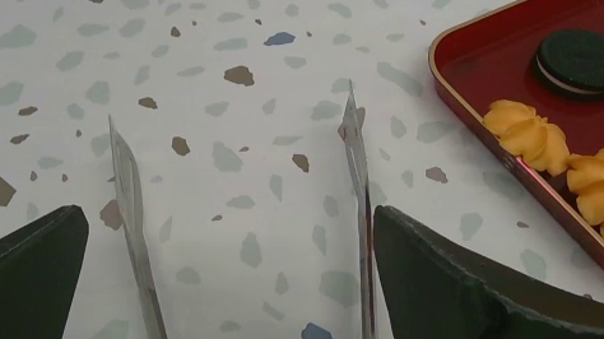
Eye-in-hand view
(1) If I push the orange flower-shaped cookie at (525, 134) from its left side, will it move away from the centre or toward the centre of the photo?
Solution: Away from the centre
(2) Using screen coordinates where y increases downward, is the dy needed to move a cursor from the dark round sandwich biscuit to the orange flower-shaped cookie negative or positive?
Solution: Positive
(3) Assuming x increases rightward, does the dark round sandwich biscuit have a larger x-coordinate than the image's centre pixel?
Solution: Yes
